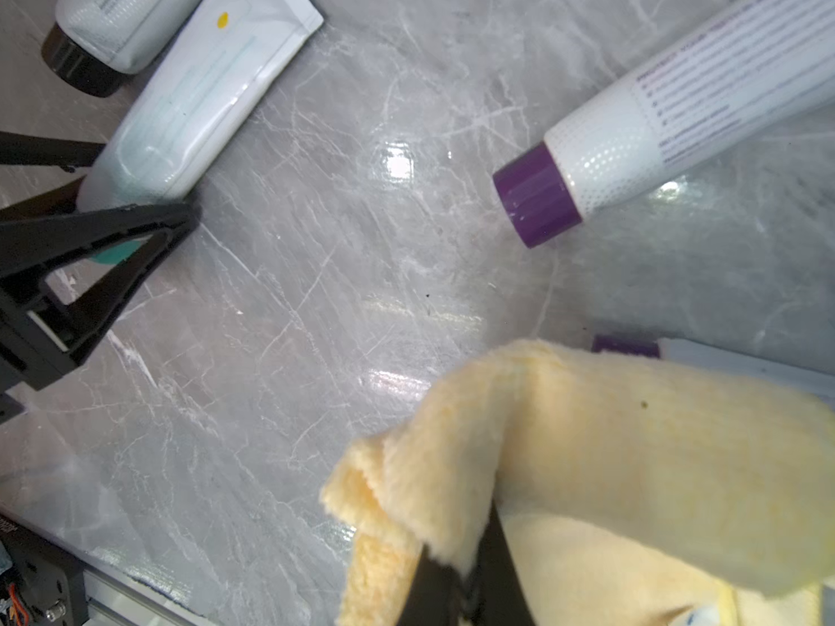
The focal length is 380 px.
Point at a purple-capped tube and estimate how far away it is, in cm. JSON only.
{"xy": [756, 78], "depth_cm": 9.4}
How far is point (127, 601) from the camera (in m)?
0.28
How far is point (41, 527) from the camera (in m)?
0.30
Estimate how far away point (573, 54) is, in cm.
12.9
